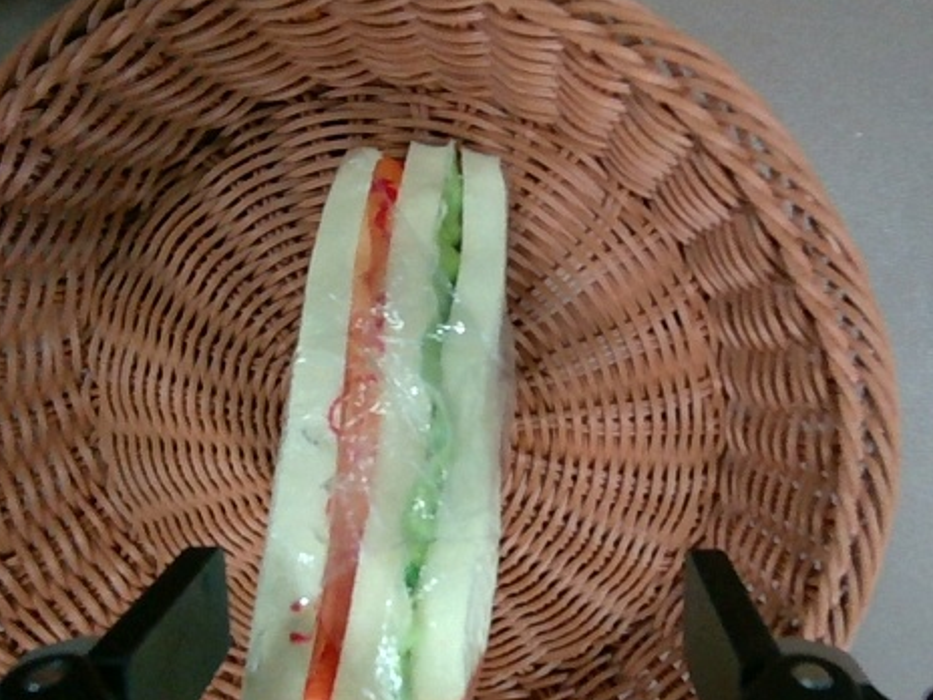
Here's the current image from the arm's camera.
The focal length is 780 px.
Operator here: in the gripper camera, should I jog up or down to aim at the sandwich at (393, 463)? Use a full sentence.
To face the sandwich at (393, 463) head-on, the arm should shift in its camera frame up.
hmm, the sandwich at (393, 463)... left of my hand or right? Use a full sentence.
To bring the tool in line with the sandwich at (393, 463), nudge it left.
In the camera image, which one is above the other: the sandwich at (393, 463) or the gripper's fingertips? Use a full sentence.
The sandwich at (393, 463) appears above the gripper's fingertips in the camera image.
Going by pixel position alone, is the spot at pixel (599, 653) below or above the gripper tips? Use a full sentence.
The spot at pixel (599, 653) appears below the gripper tips in the picture.
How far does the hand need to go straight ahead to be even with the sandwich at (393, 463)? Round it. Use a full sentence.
Along the gripper's pointing direction, the sandwich at (393, 463) lies ahead of the fingertips by 1cm.
